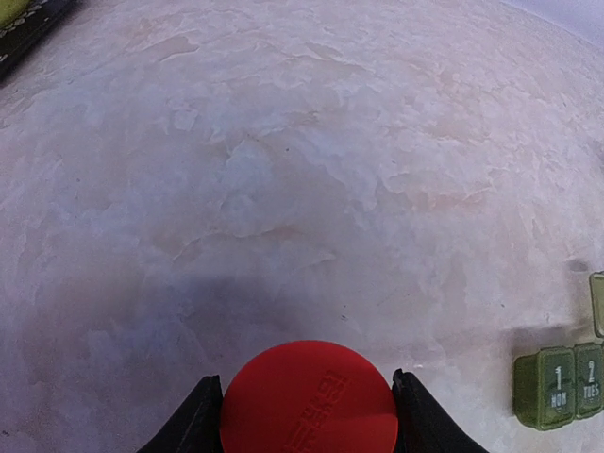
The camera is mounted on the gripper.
Question: Looking at this photo, what's the depth of point (x=110, y=355)? Reply in plain English.
Answer: The depth is 5 in.

Question: Please tell me whether point (x=582, y=348) or point (x=296, y=435) is farther from the camera. Reply in plain English.
Answer: Point (x=582, y=348) is further.

Question: Which of the two, point (x=493, y=208) or point (x=189, y=232), is further from the camera? Reply in plain English.
Answer: Probably point (x=493, y=208).

